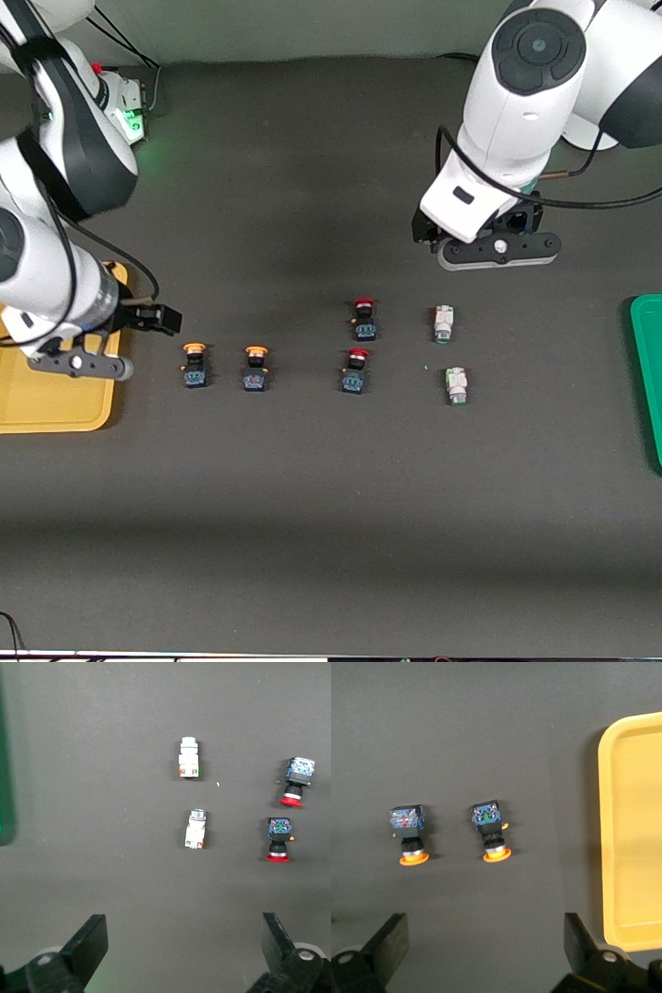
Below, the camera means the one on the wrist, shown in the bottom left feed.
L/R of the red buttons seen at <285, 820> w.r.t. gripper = Right.
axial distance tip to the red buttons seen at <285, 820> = 28.2cm.
